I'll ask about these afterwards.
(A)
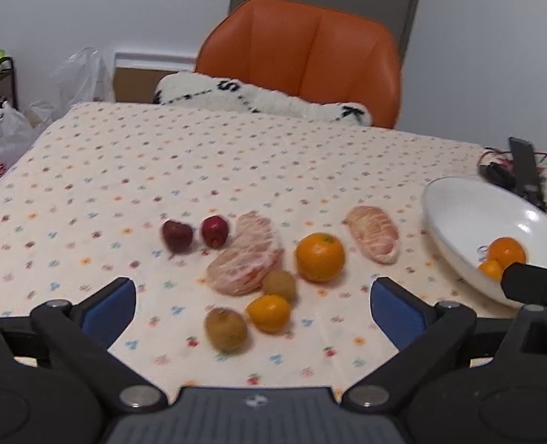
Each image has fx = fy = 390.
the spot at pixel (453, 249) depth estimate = 0.30 metres.
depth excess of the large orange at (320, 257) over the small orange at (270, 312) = 0.04 metres.
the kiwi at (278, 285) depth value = 0.26 metres.
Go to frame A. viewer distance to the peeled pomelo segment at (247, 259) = 0.28 metres.
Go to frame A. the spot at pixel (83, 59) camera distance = 1.29 metres.
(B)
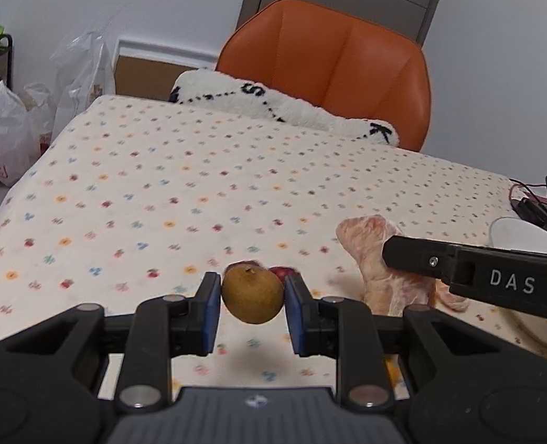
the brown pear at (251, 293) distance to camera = 0.15 metres.
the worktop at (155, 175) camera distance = 0.33 metres.
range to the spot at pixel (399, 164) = 0.52 metres.
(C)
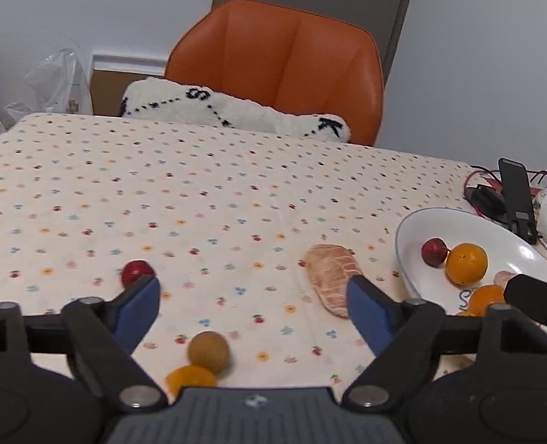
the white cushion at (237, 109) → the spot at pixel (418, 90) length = 1.08 metres.
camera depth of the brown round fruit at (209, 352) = 0.21 metres.
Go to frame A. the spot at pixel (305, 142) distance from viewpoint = 0.51 metres.
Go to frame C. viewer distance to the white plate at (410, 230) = 0.34 metres.
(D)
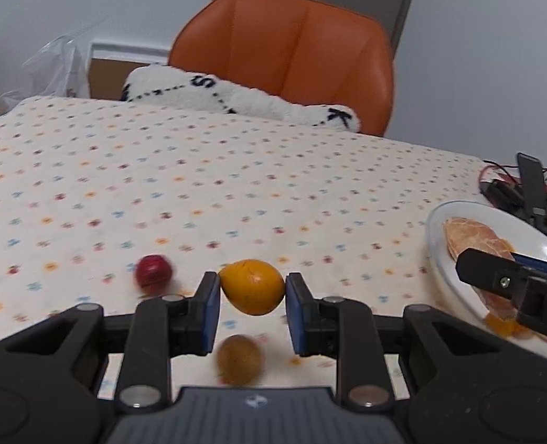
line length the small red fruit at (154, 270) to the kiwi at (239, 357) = 0.07 metres.
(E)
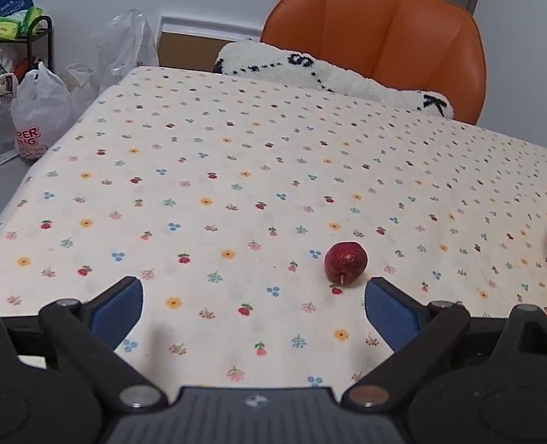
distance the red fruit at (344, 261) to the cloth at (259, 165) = 0.12 metres.
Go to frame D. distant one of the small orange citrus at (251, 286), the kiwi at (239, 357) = The kiwi.
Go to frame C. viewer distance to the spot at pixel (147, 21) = 1.41 metres.
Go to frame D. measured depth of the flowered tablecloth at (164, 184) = 0.32 metres.
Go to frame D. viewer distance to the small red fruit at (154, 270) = 0.22 metres.
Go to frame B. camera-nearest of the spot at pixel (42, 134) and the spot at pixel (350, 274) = The spot at pixel (350, 274).
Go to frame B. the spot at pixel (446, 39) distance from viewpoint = 1.48 metres.
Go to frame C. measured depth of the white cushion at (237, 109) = 0.75 metres.
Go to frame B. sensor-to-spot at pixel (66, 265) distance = 0.22 metres.
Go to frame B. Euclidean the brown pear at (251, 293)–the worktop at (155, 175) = 0.22 metres.
